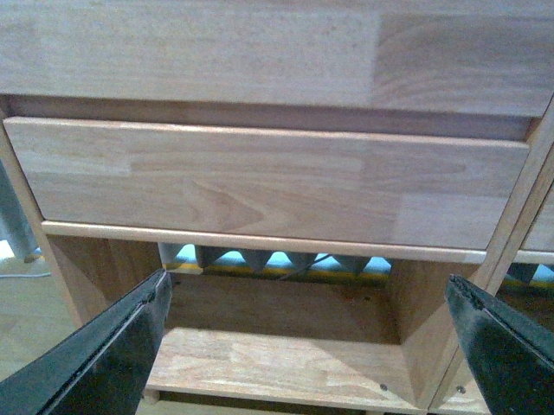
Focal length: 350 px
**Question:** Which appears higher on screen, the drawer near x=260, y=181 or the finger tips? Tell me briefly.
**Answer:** In the 2D image, the drawer near x=260, y=181 appears higher than the finger tips.

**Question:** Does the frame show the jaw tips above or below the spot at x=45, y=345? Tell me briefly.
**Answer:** In the frame, the jaw tips are above the spot at x=45, y=345.

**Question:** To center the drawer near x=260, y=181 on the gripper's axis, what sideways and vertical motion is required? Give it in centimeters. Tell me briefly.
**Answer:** It's 2.6 cm to the left and 9.1 cm down.

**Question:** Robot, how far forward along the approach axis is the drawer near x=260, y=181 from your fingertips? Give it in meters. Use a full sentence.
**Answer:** The forward distance from the fingertips along the approach axis to the drawer near x=260, y=181 is 0.268 m.

